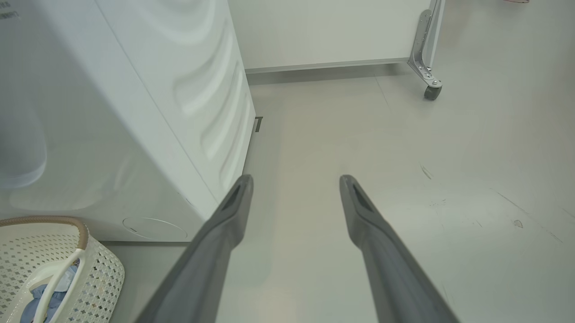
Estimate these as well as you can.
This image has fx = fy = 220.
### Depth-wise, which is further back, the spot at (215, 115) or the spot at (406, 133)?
The spot at (406, 133)

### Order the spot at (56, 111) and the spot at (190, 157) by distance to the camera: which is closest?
The spot at (56, 111)

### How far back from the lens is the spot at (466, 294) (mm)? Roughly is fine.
Approx. 370 millimetres

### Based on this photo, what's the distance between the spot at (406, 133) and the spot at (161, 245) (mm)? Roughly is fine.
Approx. 733 millimetres

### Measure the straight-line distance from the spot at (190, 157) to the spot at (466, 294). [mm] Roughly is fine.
Approx. 521 millimetres

